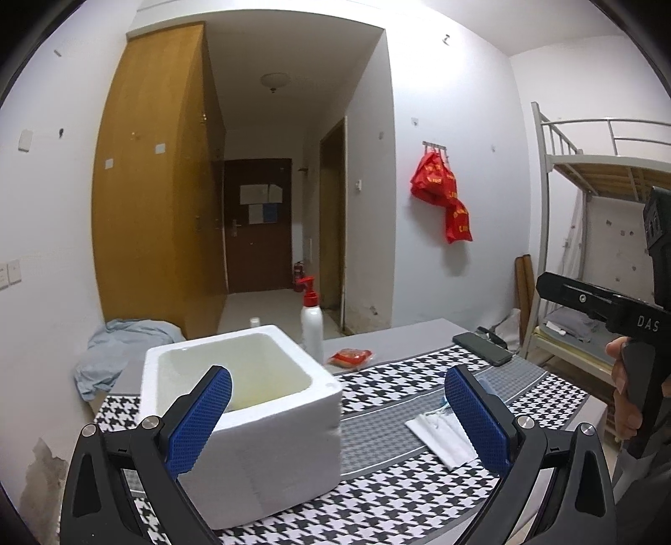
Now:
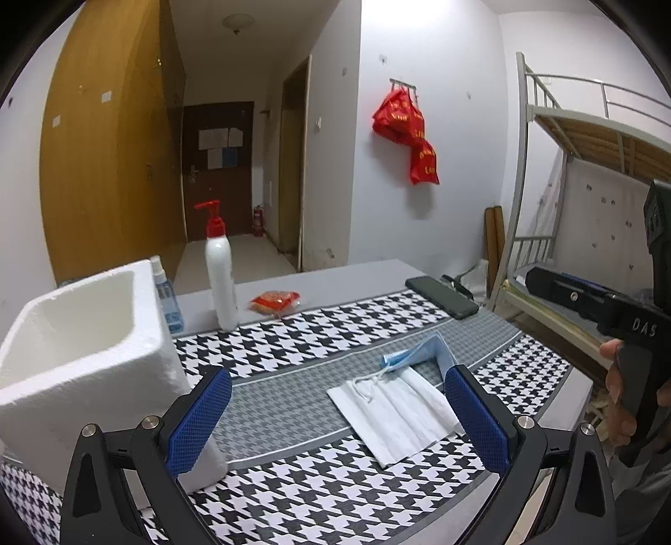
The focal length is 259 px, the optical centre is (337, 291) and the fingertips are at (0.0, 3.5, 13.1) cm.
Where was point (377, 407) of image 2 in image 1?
[443, 432]
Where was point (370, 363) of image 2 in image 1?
[434, 402]
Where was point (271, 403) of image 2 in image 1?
[364, 433]
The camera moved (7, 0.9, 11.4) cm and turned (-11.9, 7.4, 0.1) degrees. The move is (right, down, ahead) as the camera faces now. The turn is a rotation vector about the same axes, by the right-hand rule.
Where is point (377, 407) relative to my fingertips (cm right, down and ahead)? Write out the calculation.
Match in image 1: (443, 432)
Lens distortion: too large to triangulate
Estimated depth ≈ 26.8 cm
Right of the camera ≈ 4.5 cm
Down from the camera ≈ 13.0 cm
Offset = (right, down, depth) − fingertips = (4.5, 13.0, 26.8) − (0.0, 3.5, 13.1) = (4.5, 9.5, 13.7) cm
Between the fingers? no
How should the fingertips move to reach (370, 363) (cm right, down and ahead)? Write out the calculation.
Match in image 1: (434, 402)
Lens distortion: too large to triangulate
Estimated depth ≈ 34.1 cm
Right of the camera ≈ 4.5 cm
Down from the camera ≈ 9.7 cm
Offset = (right, down, depth) − fingertips = (4.5, 9.7, 34.1) − (0.0, 3.5, 13.1) = (4.5, 6.2, 21.0) cm
Between the fingers? no
